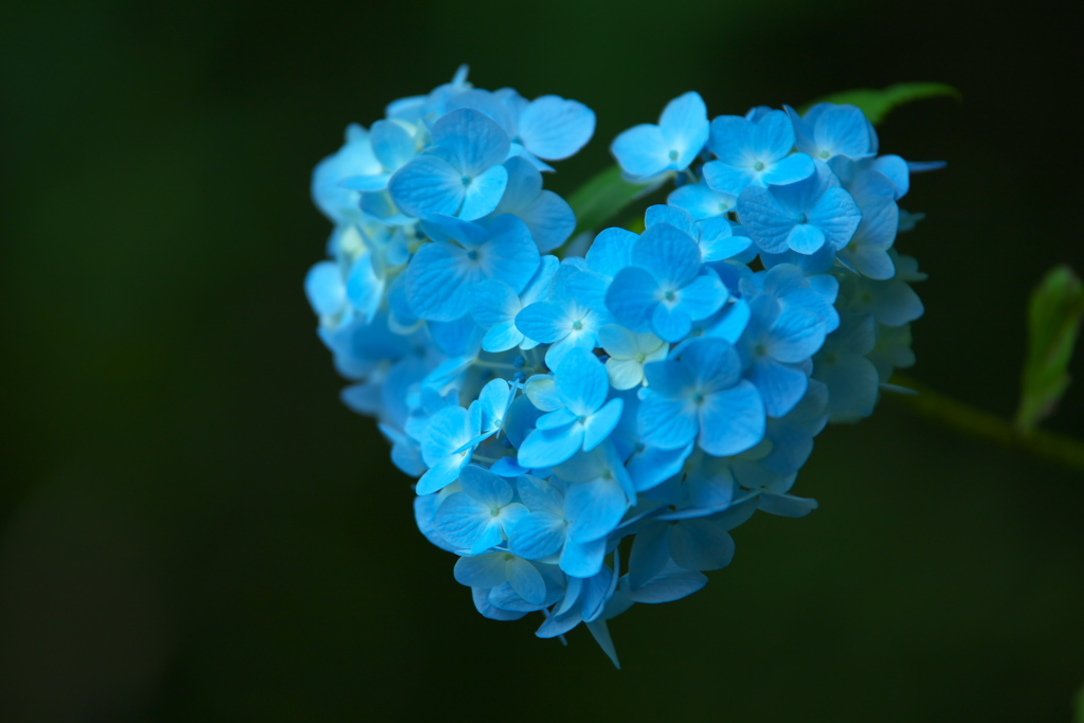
1. Am I right that the blue petal near (555,127) is wider than 30 millimeters? True or false?
false
2. need distance the blue petal near (555,127) to the pale blue petal near (469,141)
I need it in mm. Tell me briefly.
Around 26 millimeters, point to point.
3. how wide the pale blue petal near (469,141) is? I need it in mm. Tell me briefly.
Probably around 16 millimeters.
4. What distance separates the green leaf near (887,97) from the camera? I need it in mm. Tell me briefly.
Approximately 256 millimeters.
